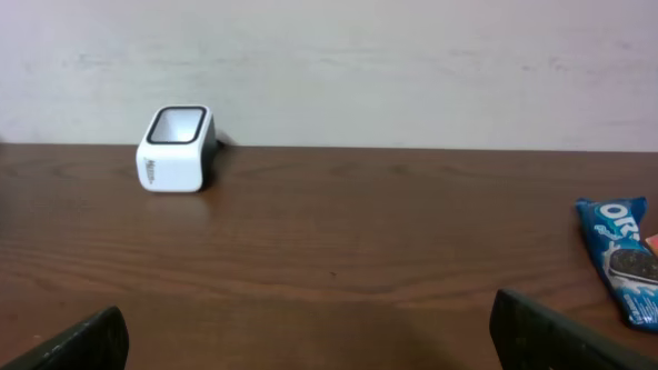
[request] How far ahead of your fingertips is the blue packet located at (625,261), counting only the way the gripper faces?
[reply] approximately 19.4 centimeters
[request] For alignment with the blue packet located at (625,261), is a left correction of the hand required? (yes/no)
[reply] no
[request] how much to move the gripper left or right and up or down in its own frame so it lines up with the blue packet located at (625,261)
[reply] right: 28.6 centimeters / down: 11.0 centimeters
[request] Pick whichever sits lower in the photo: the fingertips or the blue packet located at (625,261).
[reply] the fingertips
